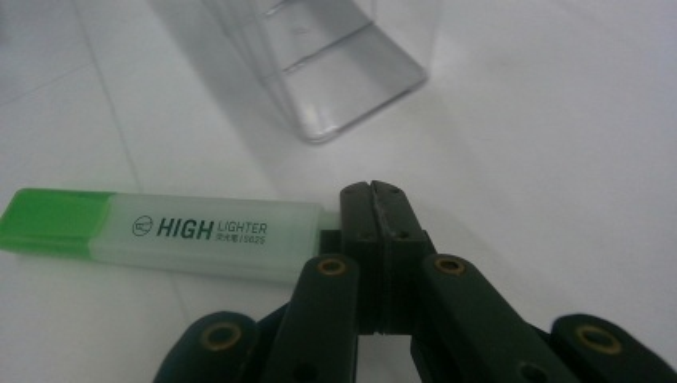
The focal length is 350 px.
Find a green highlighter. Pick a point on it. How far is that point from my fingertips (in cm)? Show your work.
Where the fingertips would meet: at (365, 211), depth ~ 11.2 cm
Green highlighter: at (245, 238), depth ~ 10.6 cm
Ahead = object depth - fingertip depth = 10.6 - 11.2 = -0.6 cm
Right of the fingertips ~ -3.7 cm
Down from the fingertips ~ 0.8 cm
Straight-line distance = sqrt(ahead**2 + right**2 + down**2) = sqrt((-0.6)**2 + (-3.7)**2 + 0.8**2) = 3.8 cm
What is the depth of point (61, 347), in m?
0.110
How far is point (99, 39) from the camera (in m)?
0.179
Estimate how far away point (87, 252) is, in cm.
11.4
